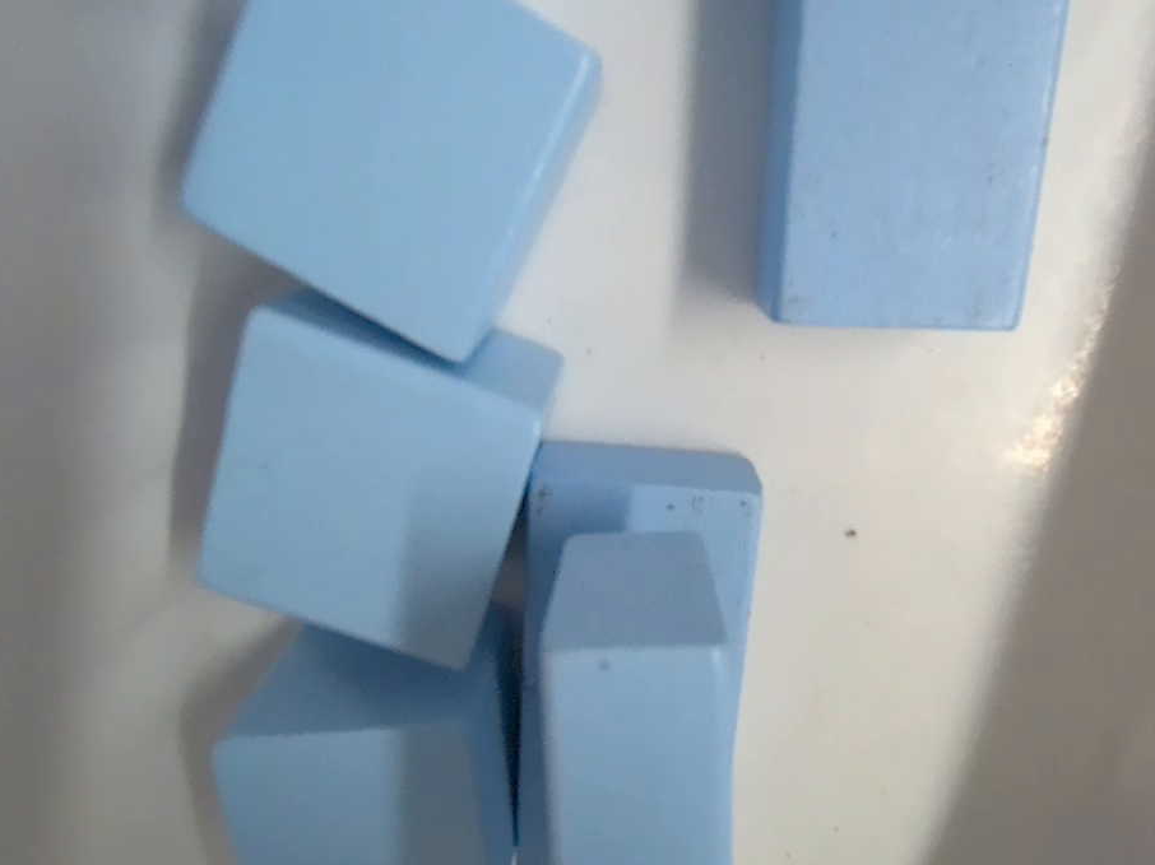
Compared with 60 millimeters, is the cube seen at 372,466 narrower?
yes
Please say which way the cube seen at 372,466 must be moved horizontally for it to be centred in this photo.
right
